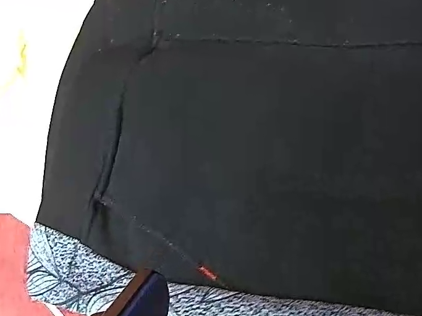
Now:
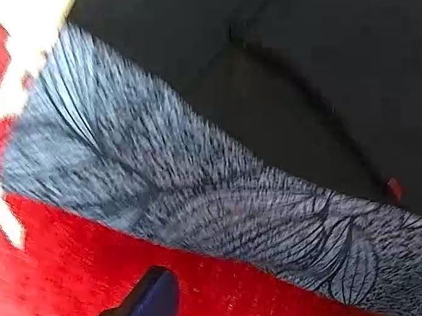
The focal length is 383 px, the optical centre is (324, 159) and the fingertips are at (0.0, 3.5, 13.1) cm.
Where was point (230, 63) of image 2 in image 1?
[103, 219]
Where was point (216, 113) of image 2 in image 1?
[100, 250]
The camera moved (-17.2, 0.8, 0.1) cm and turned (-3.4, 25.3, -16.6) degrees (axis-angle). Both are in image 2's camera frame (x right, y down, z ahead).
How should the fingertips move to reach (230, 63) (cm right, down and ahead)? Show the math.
In image 1: (103, 219)
Lens distortion: too large to triangulate
Depth by eye ≈ 11.7 cm
Right of the camera ≈ -3.0 cm
Down from the camera ≈ -3.1 cm
Offset = (right, down, depth) - fingertips = (-3.0, -3.1, 11.7) - (0.0, 3.5, 13.1) = (-3.0, -6.6, -1.4) cm
Between the fingers? no
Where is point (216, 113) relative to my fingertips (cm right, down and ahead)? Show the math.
In image 1: (100, 250)
Lens distortion: too large to triangulate
Depth by eye ≈ 11.4 cm
Right of the camera = (x - centre x) * depth / focal length = (216 - 324) * 11.4 / 383 = -3.2 cm
Down from the camera = (y - centre y) * depth / focal length = (113 - 159) * 11.4 / 383 = -1.4 cm
Offset = (right, down, depth) - fingertips = (-3.2, -1.4, 11.4) - (0.0, 3.5, 13.1) = (-3.2, -4.9, -1.7) cm
Between the fingers? no
